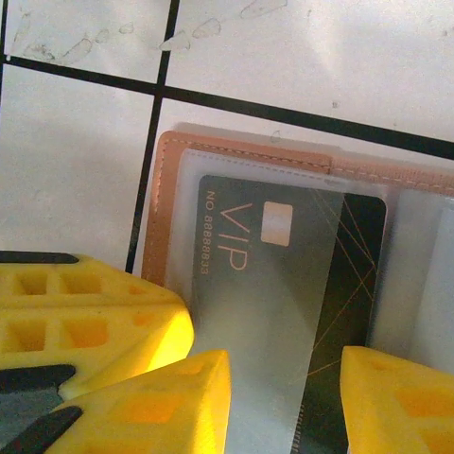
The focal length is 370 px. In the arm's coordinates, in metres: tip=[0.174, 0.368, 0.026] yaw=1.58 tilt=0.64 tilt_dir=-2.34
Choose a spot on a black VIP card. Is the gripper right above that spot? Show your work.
Black VIP card: at (287, 254)
Spot straight below the gripper: (299, 357)
Offset right in the picture ≈ -0.003 m
Offset up in the picture ≈ 0.028 m
Picture right, in the arm's axes = (cos(yaw), sin(yaw)) = (cos(1.58), sin(1.58)) = (-0.009, 1.000)
Picture up, in the arm's axes = (-sin(yaw), cos(yaw)) = (-1.000, -0.009)
Move = offset right * picture right + offset up * picture up = -0.003 * (-0.009, 1.000) + 0.028 * (-1.000, -0.009) = (-0.028, -0.003) m
Goal = tip + move = (0.174, 0.368) + (-0.028, -0.003) = (0.146, 0.365) m
Distance to move = sqrt((-0.028)^2 + (-0.003)^2) = 0.028 m
Lined up (within 0.02 m)? 0.028 >= 0.02, so no
